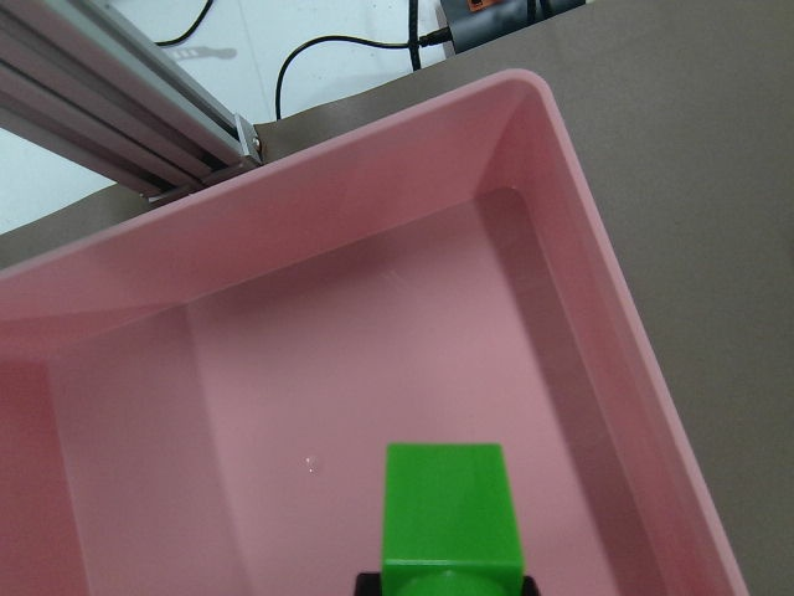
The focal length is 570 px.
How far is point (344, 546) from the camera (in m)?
0.299
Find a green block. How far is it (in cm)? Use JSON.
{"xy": [450, 533], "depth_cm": 12.8}
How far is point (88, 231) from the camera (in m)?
0.361
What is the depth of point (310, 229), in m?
0.290
